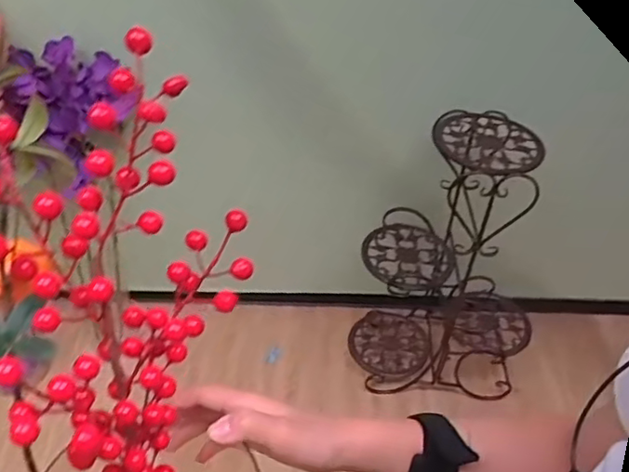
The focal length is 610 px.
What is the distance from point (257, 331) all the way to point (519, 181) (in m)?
0.979

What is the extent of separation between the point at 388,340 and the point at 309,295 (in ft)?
0.921

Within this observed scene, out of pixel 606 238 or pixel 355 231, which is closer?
pixel 606 238

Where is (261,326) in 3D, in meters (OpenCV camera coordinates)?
(-0.160, 0.277, 1.868)

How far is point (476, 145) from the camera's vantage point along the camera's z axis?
1.257 m

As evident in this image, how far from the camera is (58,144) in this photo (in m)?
1.429

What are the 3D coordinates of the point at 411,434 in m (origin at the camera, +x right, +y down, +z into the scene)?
(0.072, 0.148, 0.456)

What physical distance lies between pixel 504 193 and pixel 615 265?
0.369 meters

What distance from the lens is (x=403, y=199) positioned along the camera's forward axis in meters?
1.498

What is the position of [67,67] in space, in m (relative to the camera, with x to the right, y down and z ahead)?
(-0.531, -0.363, 1.315)

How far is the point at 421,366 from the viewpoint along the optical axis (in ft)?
5.292

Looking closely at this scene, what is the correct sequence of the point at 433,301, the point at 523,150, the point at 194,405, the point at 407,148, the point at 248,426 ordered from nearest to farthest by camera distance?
the point at 248,426 < the point at 194,405 < the point at 523,150 < the point at 407,148 < the point at 433,301

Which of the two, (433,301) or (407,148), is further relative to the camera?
(433,301)

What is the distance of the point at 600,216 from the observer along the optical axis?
1.245 metres

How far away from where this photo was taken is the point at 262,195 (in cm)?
147.2

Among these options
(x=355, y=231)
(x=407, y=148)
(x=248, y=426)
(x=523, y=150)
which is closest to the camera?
(x=248, y=426)

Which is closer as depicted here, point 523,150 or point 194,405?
point 194,405

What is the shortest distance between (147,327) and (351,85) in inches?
33.28

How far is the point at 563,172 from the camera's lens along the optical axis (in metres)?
1.184

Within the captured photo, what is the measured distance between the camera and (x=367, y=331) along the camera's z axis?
1721mm

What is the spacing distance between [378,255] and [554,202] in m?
0.418

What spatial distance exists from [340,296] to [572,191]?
2.663 ft

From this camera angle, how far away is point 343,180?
1.456 metres
